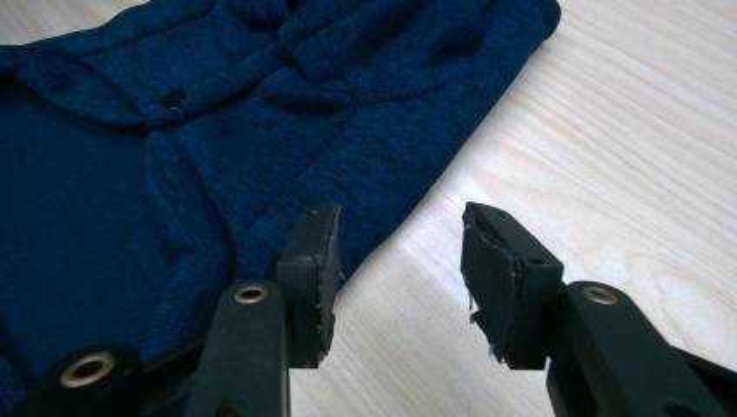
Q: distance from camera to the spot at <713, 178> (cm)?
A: Around 18.0 centimeters.
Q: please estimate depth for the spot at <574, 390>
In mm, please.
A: The depth is 64 millimeters.
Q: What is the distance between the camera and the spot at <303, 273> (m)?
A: Around 0.072 meters.
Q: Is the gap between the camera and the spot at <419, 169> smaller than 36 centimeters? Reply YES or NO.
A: YES
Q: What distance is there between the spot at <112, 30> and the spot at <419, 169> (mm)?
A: I get 190 millimeters.
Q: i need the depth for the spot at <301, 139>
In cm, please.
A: Roughly 17.7 centimeters.
